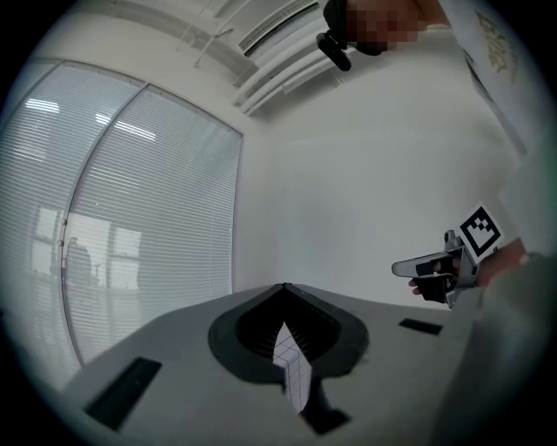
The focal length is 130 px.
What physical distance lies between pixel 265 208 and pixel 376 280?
0.999 m

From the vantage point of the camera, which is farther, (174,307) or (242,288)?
(242,288)

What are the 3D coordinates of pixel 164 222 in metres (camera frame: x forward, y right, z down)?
(0.630, -0.675, 0.004)

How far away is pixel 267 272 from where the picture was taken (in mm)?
1040

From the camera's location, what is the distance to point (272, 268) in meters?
1.012

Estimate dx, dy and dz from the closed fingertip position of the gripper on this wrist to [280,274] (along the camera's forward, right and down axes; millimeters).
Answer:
(844, 1, 348)

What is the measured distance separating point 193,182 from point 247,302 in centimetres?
98.0

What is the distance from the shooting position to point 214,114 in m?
0.945

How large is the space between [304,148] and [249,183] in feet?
1.890

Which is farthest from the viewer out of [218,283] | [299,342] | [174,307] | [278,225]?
[278,225]

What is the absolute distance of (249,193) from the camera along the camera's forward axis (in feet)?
3.733

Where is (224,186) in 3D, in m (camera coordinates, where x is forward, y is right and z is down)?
(0.989, -0.437, -0.282)

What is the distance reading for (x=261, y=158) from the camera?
4.392ft

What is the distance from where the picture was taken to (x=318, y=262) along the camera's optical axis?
79.4cm

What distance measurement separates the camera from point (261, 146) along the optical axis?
4.513 ft

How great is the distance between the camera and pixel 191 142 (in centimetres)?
79.3

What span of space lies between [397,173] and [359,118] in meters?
0.545

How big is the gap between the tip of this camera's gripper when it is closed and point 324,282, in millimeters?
758

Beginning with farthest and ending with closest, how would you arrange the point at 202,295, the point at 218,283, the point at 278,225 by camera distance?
the point at 278,225 → the point at 218,283 → the point at 202,295

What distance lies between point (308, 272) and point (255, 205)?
72.2 centimetres

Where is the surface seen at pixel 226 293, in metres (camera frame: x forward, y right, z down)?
(0.843, -0.381, 0.514)

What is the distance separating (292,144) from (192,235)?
44.57 inches

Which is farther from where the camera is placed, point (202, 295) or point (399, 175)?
point (202, 295)

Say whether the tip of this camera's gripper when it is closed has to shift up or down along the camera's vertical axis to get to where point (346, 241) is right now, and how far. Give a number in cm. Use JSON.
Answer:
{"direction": "down", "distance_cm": 6.2}

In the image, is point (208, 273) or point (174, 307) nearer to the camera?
point (174, 307)

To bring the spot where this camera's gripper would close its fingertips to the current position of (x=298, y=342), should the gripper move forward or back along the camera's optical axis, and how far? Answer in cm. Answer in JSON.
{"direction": "back", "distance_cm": 3.0}

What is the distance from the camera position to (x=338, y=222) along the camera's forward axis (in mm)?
767
